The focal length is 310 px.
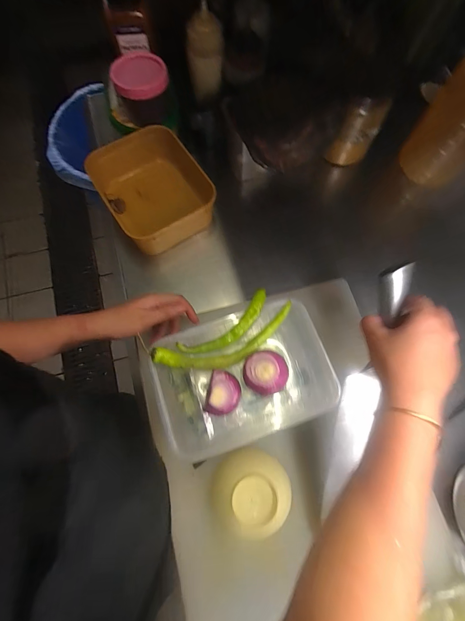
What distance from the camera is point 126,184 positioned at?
592mm

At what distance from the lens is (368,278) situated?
2.363 feet

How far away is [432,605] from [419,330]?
0.33m

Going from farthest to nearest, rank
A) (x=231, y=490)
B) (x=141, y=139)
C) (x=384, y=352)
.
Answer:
1. (x=141, y=139)
2. (x=231, y=490)
3. (x=384, y=352)

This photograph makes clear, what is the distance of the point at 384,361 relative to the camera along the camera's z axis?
0.30 metres

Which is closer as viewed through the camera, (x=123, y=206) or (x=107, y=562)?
(x=107, y=562)

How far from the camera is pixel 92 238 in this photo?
164.0 centimetres

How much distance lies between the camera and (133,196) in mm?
592

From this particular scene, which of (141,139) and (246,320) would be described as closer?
(246,320)

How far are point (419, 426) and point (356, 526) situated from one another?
0.09 metres

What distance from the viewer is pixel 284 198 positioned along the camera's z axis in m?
0.65

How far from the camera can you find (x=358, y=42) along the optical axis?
1.916 feet

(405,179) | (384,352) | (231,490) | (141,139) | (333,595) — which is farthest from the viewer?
(405,179)

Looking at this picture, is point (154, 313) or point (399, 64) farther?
point (399, 64)

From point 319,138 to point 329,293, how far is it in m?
0.27

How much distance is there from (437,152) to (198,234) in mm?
444

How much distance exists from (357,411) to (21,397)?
34.0cm

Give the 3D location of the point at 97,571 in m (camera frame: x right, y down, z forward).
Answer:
(-0.091, 0.175, 0.210)

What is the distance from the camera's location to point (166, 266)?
53.9 centimetres

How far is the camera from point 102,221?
1615 mm

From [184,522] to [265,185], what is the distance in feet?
1.92

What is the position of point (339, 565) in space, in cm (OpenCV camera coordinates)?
(7.4, 17.7, 21.7)

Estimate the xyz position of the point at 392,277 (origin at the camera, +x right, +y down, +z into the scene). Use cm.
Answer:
(18.0, -3.7, 35.0)
